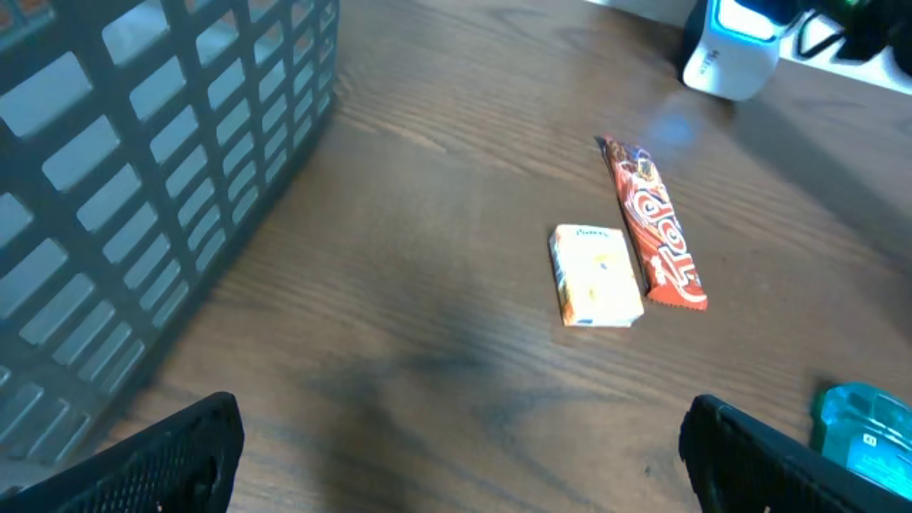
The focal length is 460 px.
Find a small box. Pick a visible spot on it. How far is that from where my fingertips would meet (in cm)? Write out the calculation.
Where the fingertips would meet: at (454, 421), depth ≈ 9.5 cm
Small box: at (593, 271), depth ≈ 33.4 cm
Forward = object depth - fingertip depth = 33.4 - 9.5 = 23.9 cm
Right of the fingertips ≈ 9.8 cm
Down from the fingertips ≈ -2.4 cm
Total distance = √(forward² + right² + down²) = √(23.9² + 9.8² + (-2.4)²) = 25.9 cm
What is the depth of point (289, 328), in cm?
29.4
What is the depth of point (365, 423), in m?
0.273
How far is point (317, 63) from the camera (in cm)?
29.3
